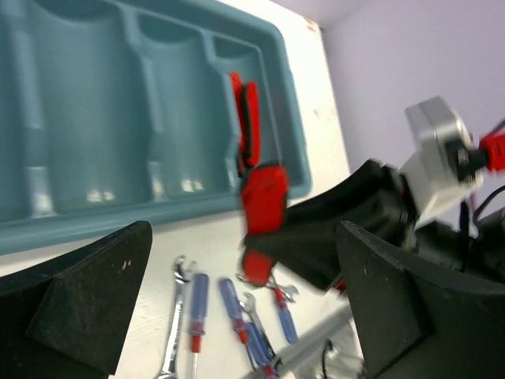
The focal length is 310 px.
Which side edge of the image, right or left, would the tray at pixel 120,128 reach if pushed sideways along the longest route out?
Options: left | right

right

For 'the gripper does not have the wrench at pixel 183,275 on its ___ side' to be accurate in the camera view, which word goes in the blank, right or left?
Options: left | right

right

